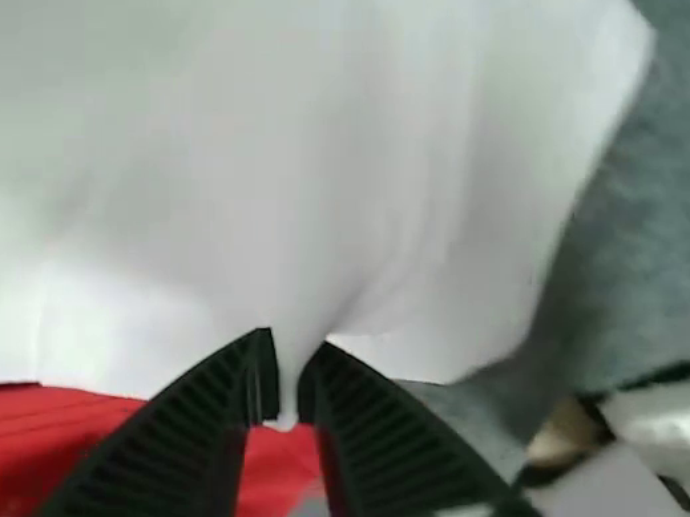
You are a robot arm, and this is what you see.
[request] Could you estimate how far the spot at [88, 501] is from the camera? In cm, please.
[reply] 9.1 centimetres
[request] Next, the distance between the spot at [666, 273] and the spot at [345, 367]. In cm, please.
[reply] 14.1 centimetres
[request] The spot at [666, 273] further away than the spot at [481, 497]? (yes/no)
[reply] yes
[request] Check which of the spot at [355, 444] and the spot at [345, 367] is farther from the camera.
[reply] the spot at [345, 367]
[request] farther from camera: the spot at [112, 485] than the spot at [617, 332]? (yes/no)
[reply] no
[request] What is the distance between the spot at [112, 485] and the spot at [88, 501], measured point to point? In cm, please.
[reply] 0.4 centimetres
